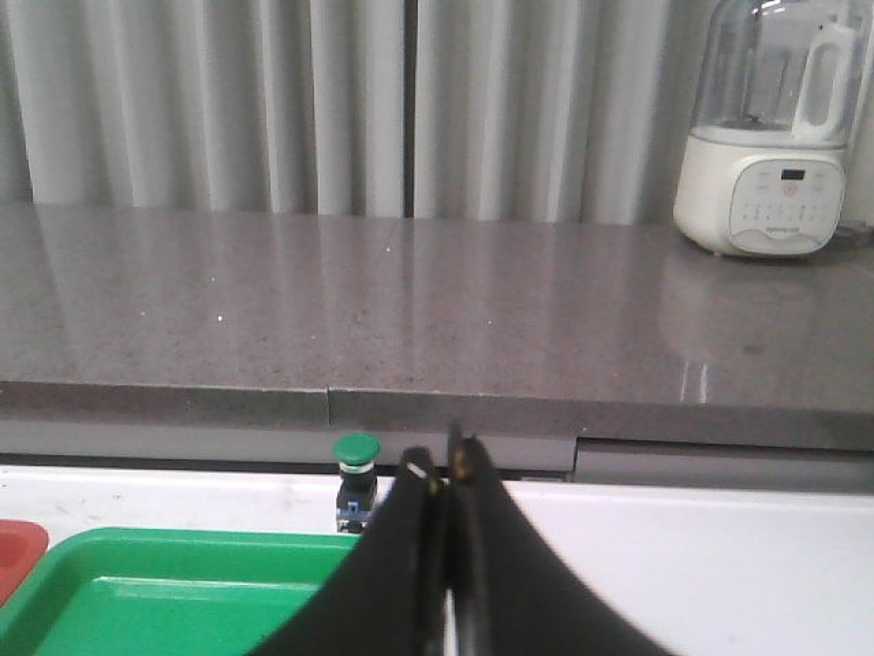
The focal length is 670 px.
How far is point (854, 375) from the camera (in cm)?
64.3
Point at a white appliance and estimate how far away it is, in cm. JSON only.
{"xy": [759, 192], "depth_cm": 89.8}
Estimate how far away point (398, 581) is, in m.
0.074
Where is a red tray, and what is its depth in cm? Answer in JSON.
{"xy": [22, 539], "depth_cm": 50.2}
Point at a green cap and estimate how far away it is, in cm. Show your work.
Location: (357, 450)
Endpoints: (333, 449), (380, 449)
Span in the image = 380 − 333 = 47 px
Real span ≈ 3.7 cm
Depth = focal length × real span / span in the image = 670 × 3.7 / 47 = 52.7 cm
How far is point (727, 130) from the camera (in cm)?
92.0
